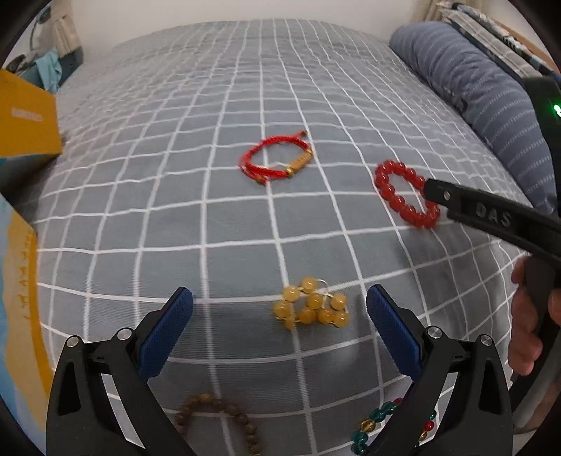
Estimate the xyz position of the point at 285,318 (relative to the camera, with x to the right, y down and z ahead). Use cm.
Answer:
(0.4, 5.1, 11.7)

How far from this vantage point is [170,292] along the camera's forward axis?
0.120m

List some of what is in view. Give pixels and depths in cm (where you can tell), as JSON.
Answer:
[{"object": "yellow bead bracelet", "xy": [310, 309]}, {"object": "yellow box lid", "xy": [26, 119]}, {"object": "multicoloured bead bracelet", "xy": [382, 428]}, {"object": "grey checked bedspread", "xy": [210, 218], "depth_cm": 14.9}, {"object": "brown wooden bead bracelet", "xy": [224, 424]}, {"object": "red cord bracelet", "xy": [277, 158]}]

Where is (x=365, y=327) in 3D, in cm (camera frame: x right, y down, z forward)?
(5.5, 6.1, 11.8)

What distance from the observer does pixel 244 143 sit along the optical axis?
20.0cm

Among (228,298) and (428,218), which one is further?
(428,218)

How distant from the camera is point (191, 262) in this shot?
13.1 cm

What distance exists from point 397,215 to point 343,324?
4.18 inches

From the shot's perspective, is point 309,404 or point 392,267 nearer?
point 309,404

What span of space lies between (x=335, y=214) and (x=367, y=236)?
30 millimetres

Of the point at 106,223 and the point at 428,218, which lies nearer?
the point at 106,223

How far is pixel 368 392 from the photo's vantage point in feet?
0.319

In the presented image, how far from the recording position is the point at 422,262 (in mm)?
145

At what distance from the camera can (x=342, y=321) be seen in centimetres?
11.7

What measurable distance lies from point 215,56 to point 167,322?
587mm

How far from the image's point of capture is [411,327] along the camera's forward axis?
0.069m

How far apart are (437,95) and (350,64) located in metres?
0.315

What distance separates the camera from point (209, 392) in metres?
0.093
